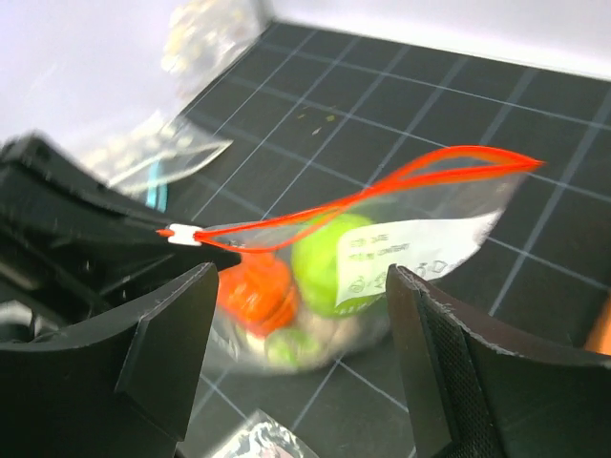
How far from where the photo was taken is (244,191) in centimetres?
58.0

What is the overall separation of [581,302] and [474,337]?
39.1cm

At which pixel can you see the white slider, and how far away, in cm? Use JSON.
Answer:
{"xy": [178, 234], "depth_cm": 20.7}

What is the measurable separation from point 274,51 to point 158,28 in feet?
0.727

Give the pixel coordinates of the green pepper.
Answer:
[323, 251]

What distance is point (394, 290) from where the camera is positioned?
138 mm

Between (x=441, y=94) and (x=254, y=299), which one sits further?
(x=441, y=94)

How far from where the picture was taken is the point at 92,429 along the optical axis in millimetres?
65

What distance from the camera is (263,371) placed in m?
0.430

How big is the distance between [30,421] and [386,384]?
1.255 ft

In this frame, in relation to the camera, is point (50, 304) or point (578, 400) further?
point (50, 304)

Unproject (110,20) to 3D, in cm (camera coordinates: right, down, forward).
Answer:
(-33.1, -35.0, 62.2)

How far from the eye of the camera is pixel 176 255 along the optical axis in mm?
211

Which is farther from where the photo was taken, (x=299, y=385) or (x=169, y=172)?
(x=169, y=172)

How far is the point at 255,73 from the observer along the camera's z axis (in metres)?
0.732

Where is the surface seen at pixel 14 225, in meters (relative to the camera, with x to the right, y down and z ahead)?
(-0.132, -0.001, 0.167)

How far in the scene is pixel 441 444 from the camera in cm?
9.2

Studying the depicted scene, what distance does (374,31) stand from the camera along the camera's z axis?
693mm

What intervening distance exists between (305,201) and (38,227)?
393 millimetres
